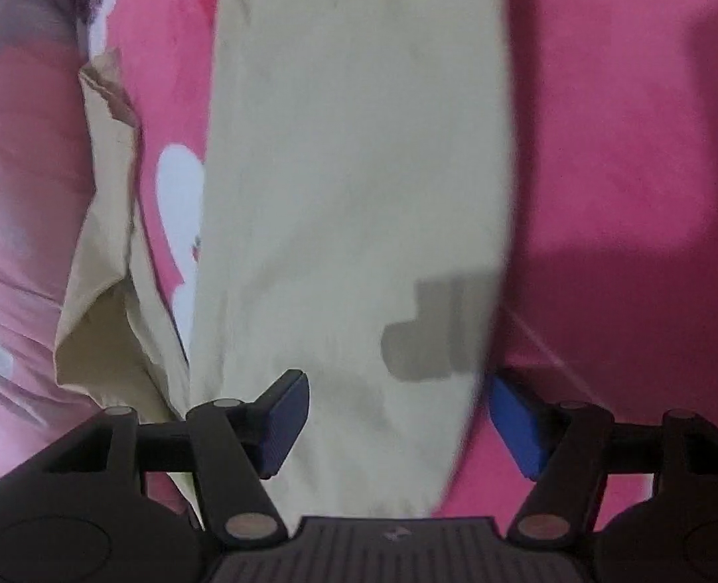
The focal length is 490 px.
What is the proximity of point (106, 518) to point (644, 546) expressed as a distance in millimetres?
73

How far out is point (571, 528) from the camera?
0.06 metres

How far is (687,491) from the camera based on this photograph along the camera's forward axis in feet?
0.19

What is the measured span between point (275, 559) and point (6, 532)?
0.132ft

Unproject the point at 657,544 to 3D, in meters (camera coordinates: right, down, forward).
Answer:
(0.038, 0.033, 0.049)

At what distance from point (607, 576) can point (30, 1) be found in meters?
0.59

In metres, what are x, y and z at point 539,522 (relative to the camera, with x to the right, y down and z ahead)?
(0.024, 0.031, 0.058)

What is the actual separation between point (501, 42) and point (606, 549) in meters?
0.14

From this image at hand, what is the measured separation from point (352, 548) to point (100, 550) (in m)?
0.03

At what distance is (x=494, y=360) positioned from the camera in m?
0.17

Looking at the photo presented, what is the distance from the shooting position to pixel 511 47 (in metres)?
0.14

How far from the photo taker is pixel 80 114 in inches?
17.16

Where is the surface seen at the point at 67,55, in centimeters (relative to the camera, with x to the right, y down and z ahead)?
(-31.4, -24.9, 41.4)

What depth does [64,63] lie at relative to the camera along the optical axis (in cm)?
41.1

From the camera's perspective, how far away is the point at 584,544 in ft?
0.18

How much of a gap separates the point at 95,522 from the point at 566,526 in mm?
65

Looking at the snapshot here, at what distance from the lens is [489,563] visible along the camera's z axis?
52mm

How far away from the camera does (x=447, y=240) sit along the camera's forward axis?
0.16 metres
